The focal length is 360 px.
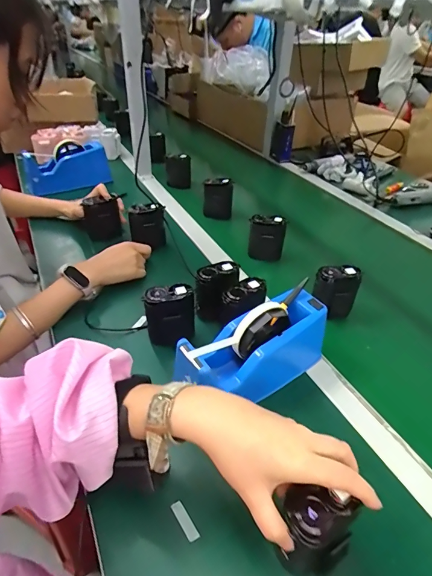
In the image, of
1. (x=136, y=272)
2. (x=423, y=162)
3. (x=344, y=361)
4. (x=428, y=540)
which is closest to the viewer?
(x=428, y=540)

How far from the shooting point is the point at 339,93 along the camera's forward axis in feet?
3.860

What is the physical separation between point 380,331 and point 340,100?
0.764 meters

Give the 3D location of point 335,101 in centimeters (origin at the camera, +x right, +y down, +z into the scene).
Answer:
(39.1, -61.0, 118.6)

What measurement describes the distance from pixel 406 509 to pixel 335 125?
1.205 metres

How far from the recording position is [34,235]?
30.26 inches

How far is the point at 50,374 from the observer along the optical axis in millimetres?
314

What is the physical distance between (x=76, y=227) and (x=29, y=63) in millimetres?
293

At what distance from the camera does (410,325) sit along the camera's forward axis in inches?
40.32

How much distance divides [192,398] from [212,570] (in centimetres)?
15.9

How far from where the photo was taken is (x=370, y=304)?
3.468 ft

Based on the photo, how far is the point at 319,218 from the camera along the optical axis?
1.187m

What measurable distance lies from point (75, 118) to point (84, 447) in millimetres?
1157

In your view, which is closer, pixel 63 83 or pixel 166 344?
pixel 166 344

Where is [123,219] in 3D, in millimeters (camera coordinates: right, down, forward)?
(-194, -144, 759)

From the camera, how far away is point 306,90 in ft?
4.030

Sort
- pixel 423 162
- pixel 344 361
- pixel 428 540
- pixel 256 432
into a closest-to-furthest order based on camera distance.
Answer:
1. pixel 256 432
2. pixel 428 540
3. pixel 344 361
4. pixel 423 162

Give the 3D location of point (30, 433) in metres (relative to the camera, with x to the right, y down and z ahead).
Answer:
(-0.156, 0.122, 0.304)

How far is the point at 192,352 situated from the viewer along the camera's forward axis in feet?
1.291

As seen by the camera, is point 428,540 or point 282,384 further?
point 282,384

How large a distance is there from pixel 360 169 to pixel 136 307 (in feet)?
2.992

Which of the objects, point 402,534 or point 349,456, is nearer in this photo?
point 349,456

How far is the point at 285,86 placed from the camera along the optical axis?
113.9 cm
